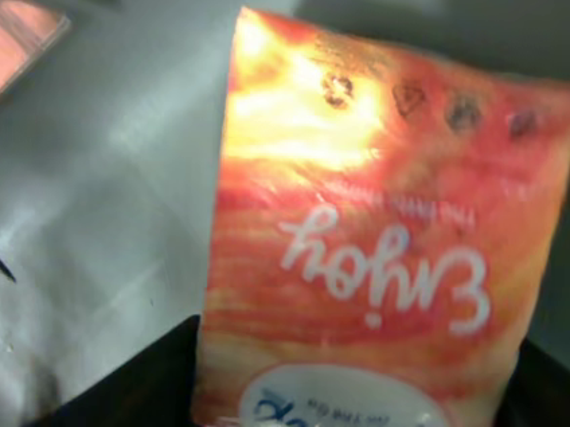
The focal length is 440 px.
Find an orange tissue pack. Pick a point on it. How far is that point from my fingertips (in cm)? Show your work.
Where the fingertips would meet: at (335, 340), depth ≈ 9.5 cm
Orange tissue pack: at (399, 151), depth ≈ 6.3 cm
Forward = object depth − fingertip depth = 6.3 − 9.5 = -3.2 cm
Right of the fingertips ≈ 1.0 cm
Down from the fingertips ≈ -3.9 cm
Distance = √(forward² + right² + down²) = √((-3.2)² + 1.0² + (-3.9)²) = 5.1 cm
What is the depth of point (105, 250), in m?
0.102
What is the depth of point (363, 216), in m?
0.063
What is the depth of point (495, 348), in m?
0.067
